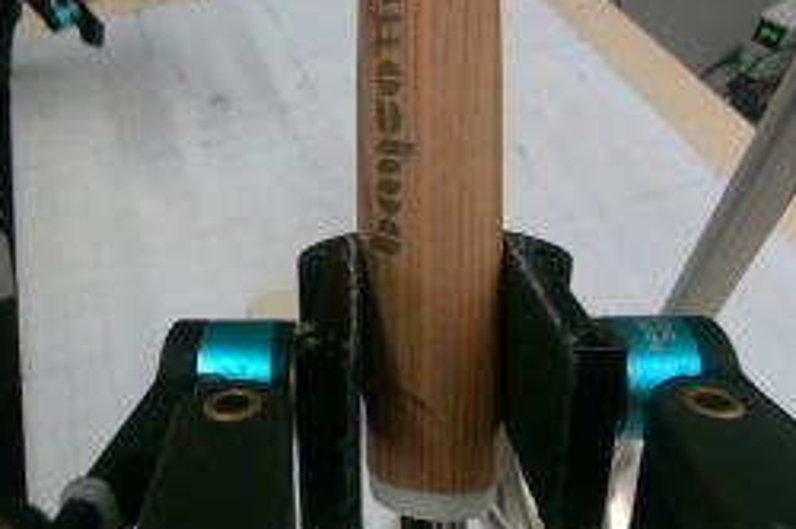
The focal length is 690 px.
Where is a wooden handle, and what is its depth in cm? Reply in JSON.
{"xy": [428, 49], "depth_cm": 9.5}
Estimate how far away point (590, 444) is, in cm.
7.6
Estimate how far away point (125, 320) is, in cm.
43.8
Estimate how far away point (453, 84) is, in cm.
9.5
